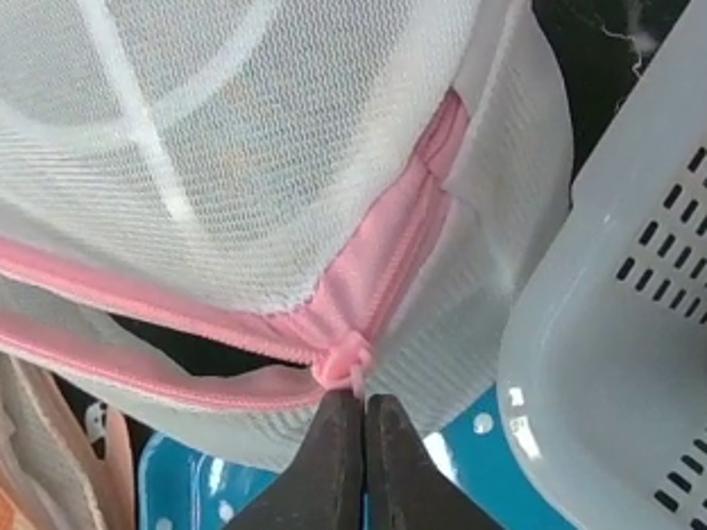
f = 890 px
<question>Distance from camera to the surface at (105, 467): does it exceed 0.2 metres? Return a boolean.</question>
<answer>true</answer>
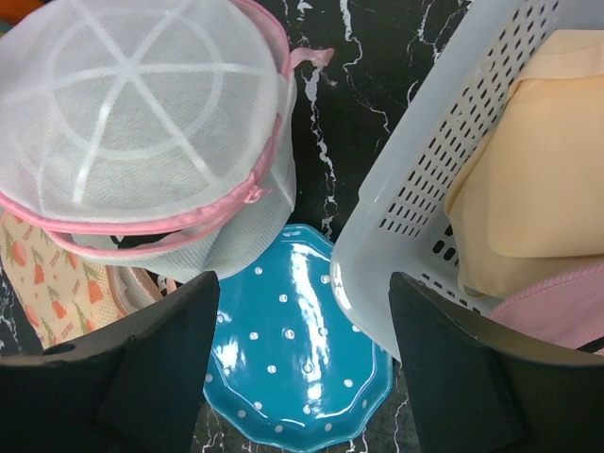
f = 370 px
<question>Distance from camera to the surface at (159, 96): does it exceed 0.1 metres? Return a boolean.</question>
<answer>true</answer>
